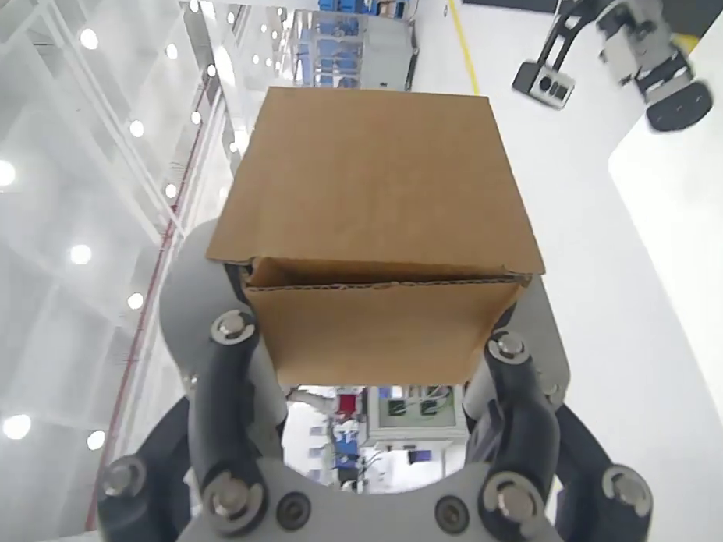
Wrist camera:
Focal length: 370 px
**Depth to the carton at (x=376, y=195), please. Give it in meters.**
0.105 m

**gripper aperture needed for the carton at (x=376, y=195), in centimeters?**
8.5 cm

